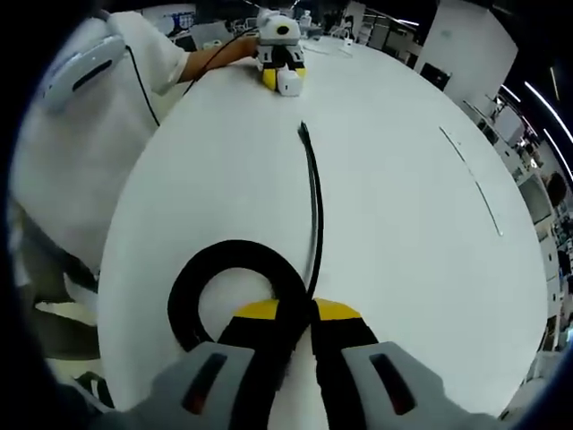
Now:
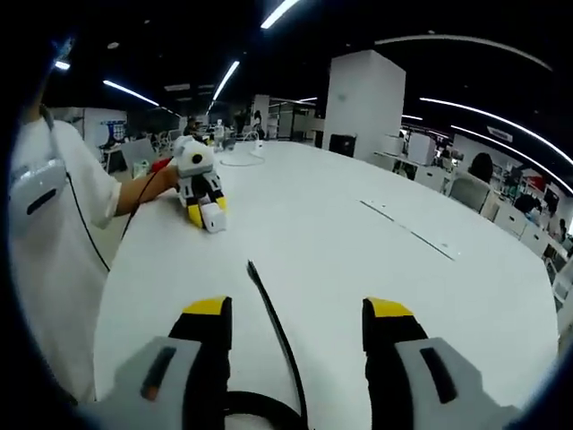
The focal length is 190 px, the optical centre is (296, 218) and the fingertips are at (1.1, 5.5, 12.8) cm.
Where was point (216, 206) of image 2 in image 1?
[294, 73]
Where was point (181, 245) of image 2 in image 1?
[248, 101]
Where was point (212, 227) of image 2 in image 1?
[285, 91]
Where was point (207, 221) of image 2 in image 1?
[281, 85]
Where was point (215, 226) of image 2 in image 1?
[289, 90]
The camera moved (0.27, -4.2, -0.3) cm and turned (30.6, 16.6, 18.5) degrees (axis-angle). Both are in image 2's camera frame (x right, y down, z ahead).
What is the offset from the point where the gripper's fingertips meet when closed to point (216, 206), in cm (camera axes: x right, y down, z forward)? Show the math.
Same point in image 1: (294, 73)
Lens distortion: too large to triangulate
Estimated depth ≈ 31.9 cm
Right of the camera ≈ -14.4 cm
Down from the camera ≈ -2.1 cm
Offset = (right, down, depth) − fingertips = (-14.4, -2.1, 31.9) − (1.1, 5.5, 12.8) = (-15.5, -7.6, 19.1) cm
Would the fingertips close on that exact spot? no
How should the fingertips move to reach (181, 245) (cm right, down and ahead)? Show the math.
Same point in image 1: (248, 101)
Lens distortion: too large to triangulate
Estimated depth ≈ 26.7 cm
Right of the camera ≈ -18.8 cm
Down from the camera ≈ 4.4 cm
Offset = (right, down, depth) − fingertips = (-18.8, 4.4, 26.7) − (1.1, 5.5, 12.8) = (-19.9, -1.1, 13.9) cm
Would the fingertips close on that exact spot? no
